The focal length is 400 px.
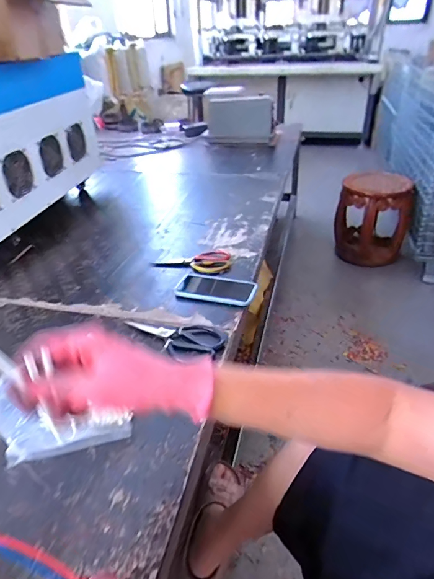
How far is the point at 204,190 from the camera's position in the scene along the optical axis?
56.35 inches

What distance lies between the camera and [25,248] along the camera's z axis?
1.058 meters

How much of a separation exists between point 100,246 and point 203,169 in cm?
90.3

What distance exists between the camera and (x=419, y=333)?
5.412 feet

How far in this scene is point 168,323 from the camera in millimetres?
762

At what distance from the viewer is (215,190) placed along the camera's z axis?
4.643 ft

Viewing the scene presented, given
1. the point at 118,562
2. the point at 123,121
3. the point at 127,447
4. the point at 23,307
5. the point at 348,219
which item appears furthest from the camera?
the point at 123,121

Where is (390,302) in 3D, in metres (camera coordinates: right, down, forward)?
(0.765, 0.059, 1.759)

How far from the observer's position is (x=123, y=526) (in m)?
0.462

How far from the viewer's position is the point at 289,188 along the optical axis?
2.149 metres

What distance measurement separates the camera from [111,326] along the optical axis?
77.2cm

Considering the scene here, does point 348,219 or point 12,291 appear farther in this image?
point 348,219

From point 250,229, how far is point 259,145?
0.818 m

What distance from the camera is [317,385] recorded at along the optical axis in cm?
37.4

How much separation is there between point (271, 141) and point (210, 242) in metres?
0.913

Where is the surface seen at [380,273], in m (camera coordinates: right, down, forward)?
(0.758, -0.076, 1.847)

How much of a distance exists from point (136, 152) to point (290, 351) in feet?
3.830

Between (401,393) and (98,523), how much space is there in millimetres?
369

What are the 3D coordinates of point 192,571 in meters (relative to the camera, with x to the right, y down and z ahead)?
(-0.045, 0.520, 0.735)

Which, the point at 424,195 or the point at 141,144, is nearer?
the point at 424,195

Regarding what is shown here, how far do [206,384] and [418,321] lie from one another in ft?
5.198

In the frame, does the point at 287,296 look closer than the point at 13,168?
No

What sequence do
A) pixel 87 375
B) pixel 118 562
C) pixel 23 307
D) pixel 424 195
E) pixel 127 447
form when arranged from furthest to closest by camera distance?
pixel 424 195 > pixel 23 307 > pixel 127 447 > pixel 118 562 > pixel 87 375
